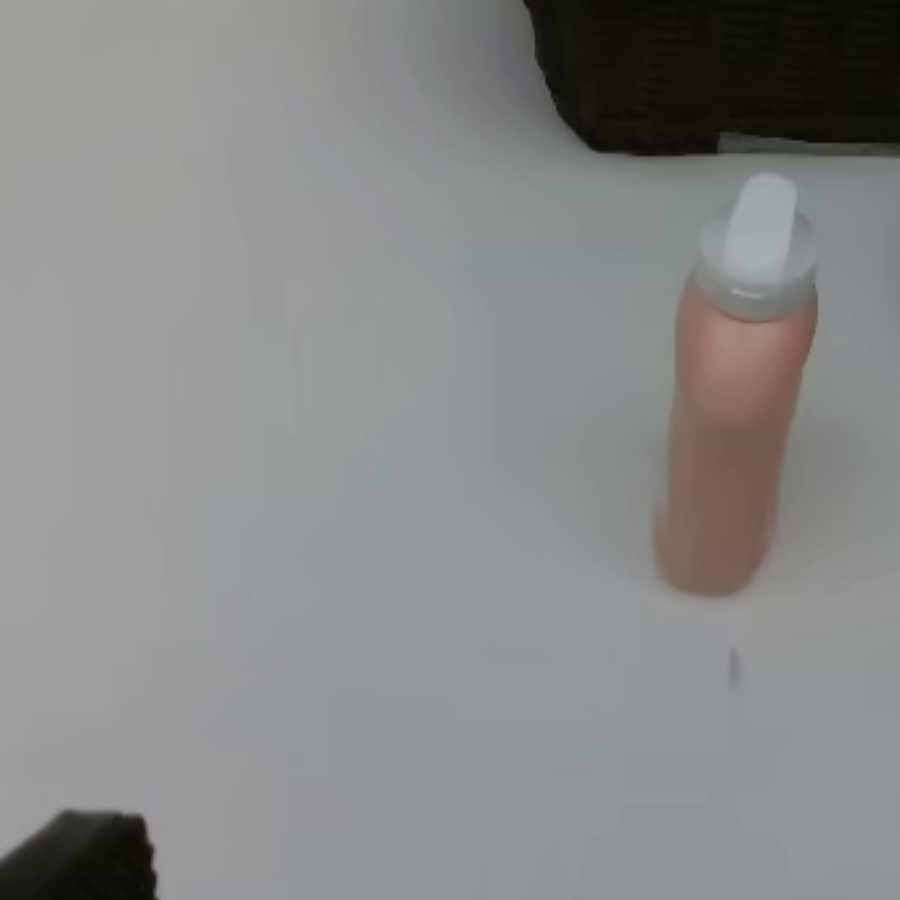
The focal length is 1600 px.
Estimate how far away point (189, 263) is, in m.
0.493
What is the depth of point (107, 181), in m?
0.511
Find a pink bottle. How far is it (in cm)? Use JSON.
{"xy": [747, 305], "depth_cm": 35.2}
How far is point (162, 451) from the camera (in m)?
0.451
